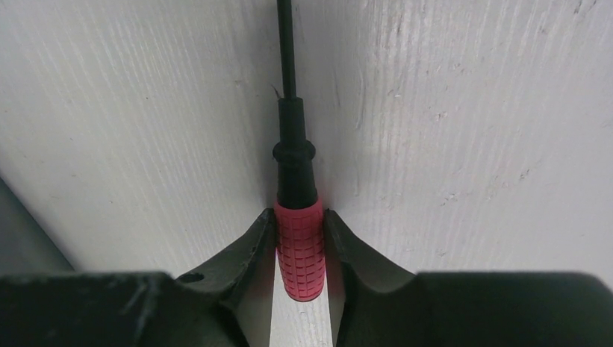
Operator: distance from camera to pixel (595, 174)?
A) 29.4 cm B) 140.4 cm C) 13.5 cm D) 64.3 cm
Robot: C) 13.5 cm
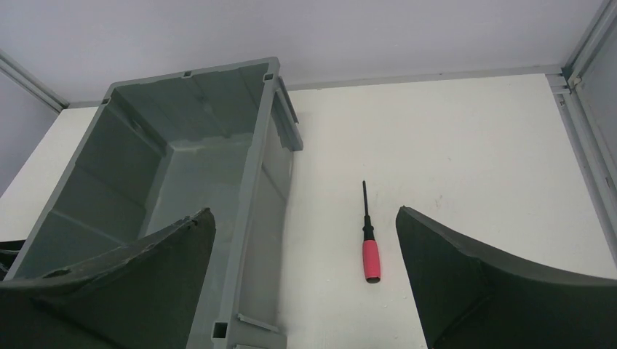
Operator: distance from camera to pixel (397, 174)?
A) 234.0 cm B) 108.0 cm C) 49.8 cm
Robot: C) 49.8 cm
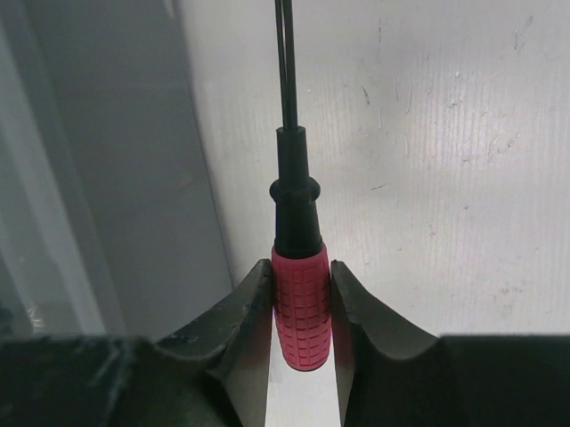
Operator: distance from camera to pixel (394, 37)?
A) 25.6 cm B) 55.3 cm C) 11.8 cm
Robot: A) 25.6 cm
